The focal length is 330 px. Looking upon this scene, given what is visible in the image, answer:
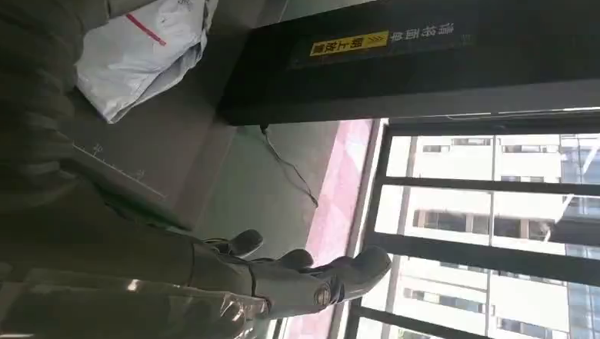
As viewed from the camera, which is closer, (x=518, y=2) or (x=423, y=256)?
(x=518, y=2)

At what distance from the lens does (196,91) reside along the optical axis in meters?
0.38

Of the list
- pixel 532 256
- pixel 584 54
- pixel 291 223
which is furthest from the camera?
pixel 532 256

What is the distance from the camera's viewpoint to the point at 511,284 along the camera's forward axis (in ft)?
6.70

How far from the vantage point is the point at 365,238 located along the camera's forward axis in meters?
2.27

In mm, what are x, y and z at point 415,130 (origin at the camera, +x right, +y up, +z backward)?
(869, 297, -2514)

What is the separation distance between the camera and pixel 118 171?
30.1 centimetres

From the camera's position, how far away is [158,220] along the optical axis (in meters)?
0.35

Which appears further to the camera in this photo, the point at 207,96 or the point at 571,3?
the point at 207,96

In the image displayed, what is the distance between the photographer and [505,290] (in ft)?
6.68

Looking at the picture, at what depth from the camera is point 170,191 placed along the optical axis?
351 millimetres

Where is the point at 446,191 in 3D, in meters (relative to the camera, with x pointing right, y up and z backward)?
(1.048, -0.154, -2.371)

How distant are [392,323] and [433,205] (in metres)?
0.90

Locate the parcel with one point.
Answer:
[139,51]

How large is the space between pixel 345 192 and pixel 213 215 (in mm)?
1686

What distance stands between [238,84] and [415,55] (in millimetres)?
208

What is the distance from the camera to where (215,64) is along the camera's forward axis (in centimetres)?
40.1

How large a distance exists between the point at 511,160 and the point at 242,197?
8.044ft
